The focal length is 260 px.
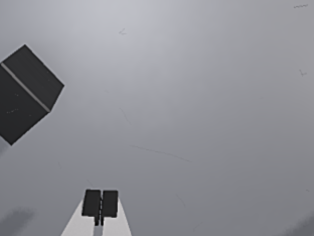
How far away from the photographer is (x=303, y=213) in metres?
0.22

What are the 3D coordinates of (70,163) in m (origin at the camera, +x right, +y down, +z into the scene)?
(-0.056, 0.030, 0.163)

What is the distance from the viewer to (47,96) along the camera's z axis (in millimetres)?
114

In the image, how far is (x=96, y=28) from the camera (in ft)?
0.41

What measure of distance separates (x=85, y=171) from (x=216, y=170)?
0.293 ft

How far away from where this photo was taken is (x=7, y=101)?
104mm

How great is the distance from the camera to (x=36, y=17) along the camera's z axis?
0.12 metres

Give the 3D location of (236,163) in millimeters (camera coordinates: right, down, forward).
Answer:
(55, 30, 175)

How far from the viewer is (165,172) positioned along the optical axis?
0.17m

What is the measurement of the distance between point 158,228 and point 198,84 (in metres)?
0.13

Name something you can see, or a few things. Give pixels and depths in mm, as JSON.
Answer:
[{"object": "cube", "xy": [16, 95], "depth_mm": 103}]

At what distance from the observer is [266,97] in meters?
0.15

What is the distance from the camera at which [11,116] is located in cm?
10.8
